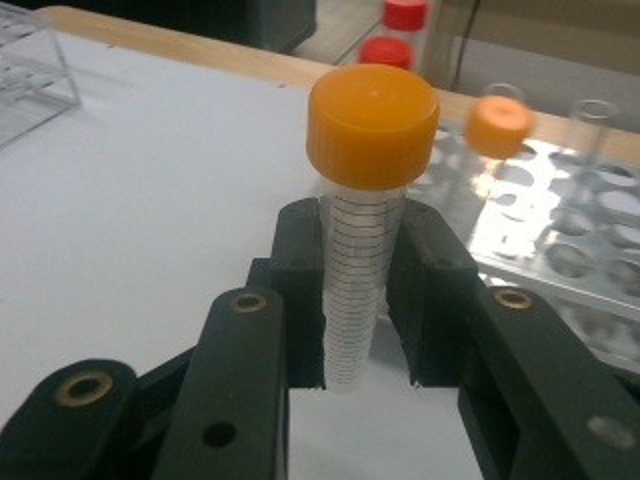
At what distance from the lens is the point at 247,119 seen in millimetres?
369

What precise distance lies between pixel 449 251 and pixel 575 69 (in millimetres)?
2429

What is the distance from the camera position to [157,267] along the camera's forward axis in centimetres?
25.7

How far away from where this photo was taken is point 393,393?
0.683 ft

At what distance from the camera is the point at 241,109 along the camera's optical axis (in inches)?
14.96

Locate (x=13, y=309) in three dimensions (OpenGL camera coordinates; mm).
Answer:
(-165, -37, -234)

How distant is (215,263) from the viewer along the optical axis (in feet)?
0.852

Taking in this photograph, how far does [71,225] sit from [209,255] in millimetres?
94

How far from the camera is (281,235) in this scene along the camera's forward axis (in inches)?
3.48

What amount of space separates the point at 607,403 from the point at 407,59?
0.458ft

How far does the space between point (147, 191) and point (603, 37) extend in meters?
1.398

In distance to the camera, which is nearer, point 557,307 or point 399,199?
point 399,199

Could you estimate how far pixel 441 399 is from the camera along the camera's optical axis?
0.207 metres

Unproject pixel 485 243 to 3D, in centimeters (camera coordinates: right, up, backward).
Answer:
(6.7, -0.1, -17.6)

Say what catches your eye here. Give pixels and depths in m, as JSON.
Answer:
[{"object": "orange-capped tube", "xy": [365, 201], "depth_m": 0.077}]

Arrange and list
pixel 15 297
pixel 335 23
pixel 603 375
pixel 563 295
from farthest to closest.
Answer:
pixel 335 23 → pixel 15 297 → pixel 563 295 → pixel 603 375

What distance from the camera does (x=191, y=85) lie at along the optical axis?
1.333 feet

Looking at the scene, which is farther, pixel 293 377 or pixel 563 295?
pixel 563 295
